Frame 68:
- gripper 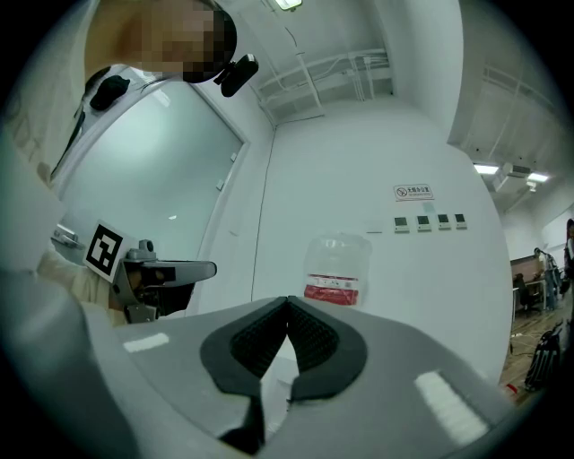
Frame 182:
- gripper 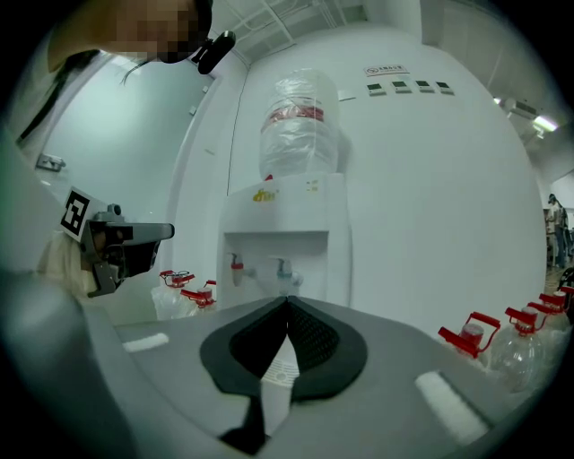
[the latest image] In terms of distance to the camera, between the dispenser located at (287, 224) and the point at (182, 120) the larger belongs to the point at (182, 120).
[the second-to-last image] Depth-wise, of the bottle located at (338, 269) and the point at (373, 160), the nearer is the bottle located at (338, 269).
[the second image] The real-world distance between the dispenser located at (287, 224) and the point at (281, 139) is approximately 24.5 cm.
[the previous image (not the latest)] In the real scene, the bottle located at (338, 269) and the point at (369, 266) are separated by 30.6 cm, point to point.
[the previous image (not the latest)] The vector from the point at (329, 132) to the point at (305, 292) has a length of 150.2 cm.
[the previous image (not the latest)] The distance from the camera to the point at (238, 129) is 116.3 cm.
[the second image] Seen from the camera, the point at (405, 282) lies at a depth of 32.7 cm.
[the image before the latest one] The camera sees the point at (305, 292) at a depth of 51.2 cm.
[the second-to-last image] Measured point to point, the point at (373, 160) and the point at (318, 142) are 59.1 cm apart.
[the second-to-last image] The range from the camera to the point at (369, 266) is 64.4 cm.
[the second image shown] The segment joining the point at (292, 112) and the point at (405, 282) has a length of 61.6 cm.
